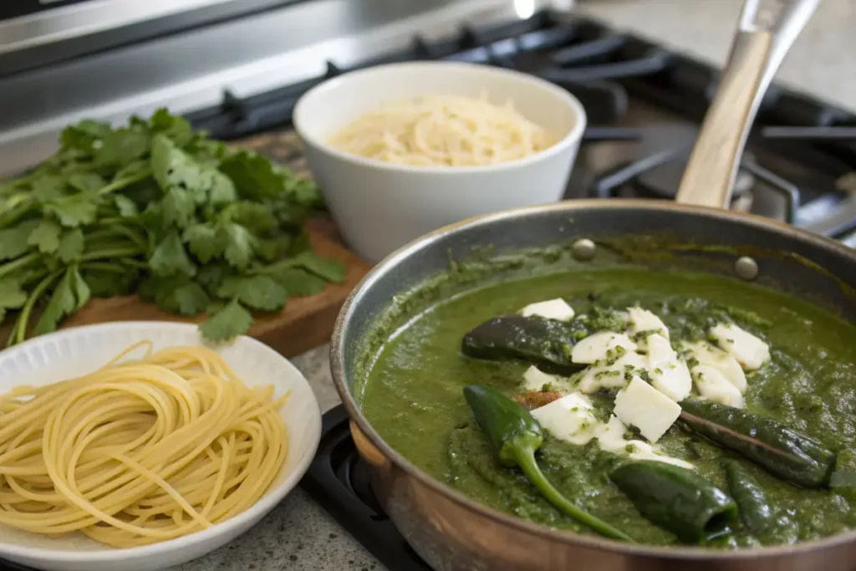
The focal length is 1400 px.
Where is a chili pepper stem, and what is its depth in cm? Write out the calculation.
Pixel: (561, 499)
Endpoints: (513, 453), (634, 542)
Span in the image = √((634 - 513)² + (542 - 453)²) = 150 px
True span ≈ 5.6 cm
Depth = focal length · true span / span in the image = 1400 · 5.6 / 150 = 52.3 cm
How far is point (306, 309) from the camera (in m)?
0.69
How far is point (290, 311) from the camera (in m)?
0.69
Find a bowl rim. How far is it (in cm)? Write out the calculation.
Pixel: (440, 169)
Endpoints: (292, 117), (587, 119)
Span in the image = √((587 - 292)² + (119 - 117)²) = 295 px
True span ≈ 15.4 cm
Depth = focal length · true span / span in the image = 1400 · 15.4 / 295 = 73.1 cm
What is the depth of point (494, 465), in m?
0.55
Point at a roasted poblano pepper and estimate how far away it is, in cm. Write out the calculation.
Pixel: (522, 450)
Endpoints: (469, 386), (625, 540)
Span in the image = √((625 - 469)² + (540 - 386)²) = 219 px
True span ≈ 8.5 cm
Depth = focal length · true span / span in the image = 1400 · 8.5 / 219 = 54.3 cm
